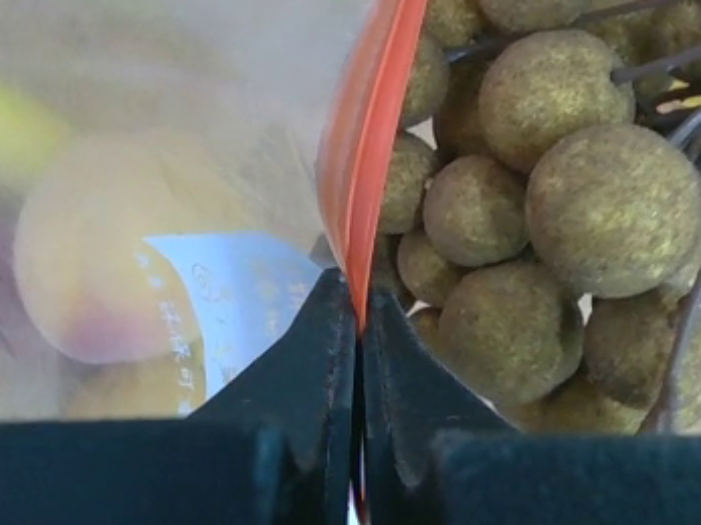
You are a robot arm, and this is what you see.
Is the spot at (554, 202) nearer the camera than the spot at (231, 390), or is it the reverse? Tell me briefly.
Answer:
The spot at (231, 390), by the look of it.
Say whether the spot at (653, 453) sits closer to the lens than the spot at (590, 85) does. Yes or no?
Answer:
Yes
What distance is there between the spot at (653, 453) and the spot at (590, 85) in cm? Roughly is fine. Tell me briefly.
Answer:
Looks like 11 centimetres.
What's the length of the vector from the spot at (231, 388) to the spot at (673, 251) in cm? Roughly is fine. Tell me briefly.
Answer:
Close to 7 centimetres.
Find the distance between the spot at (231, 388) and the camera. Report lengths in cm. Roughly is fine. Tell me briefly.
Answer:
It's roughly 9 centimetres from the lens.
How far is the spot at (580, 49) from me, looking through this camera in cm? Roughly is fine. Tell me briefly.
Answer:
Its depth is about 14 centimetres.
From the viewpoint of this shot, is the spot at (673, 251) under 28 centimetres away? Yes or no?
Answer:
Yes
The spot at (231, 390) and the spot at (580, 49): distance in cm? Roughly is fine. Tell me briefly.
Answer:
approx 9 centimetres
